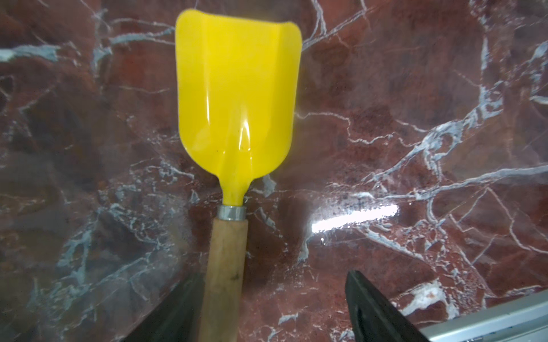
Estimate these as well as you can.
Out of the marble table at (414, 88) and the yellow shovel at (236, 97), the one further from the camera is the marble table.
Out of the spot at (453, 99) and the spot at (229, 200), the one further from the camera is the spot at (453, 99).
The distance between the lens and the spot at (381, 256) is 14.1 cm.
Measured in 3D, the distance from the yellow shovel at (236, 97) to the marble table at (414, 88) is 12.6 cm.
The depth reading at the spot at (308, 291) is 13.9 cm.
